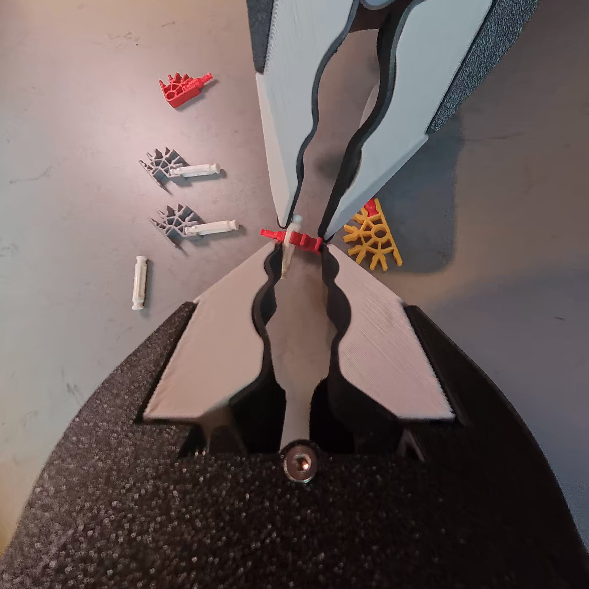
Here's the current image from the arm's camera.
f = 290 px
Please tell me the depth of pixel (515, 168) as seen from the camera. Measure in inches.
roughly 5.5 inches
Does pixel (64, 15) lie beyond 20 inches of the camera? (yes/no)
no
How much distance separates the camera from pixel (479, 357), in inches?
roughly 5.3 inches
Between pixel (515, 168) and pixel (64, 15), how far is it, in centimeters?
roughly 39.1 centimeters
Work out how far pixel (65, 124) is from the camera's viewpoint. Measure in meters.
roughly 0.235 meters
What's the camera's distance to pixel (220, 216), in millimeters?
roughly 183 millimeters
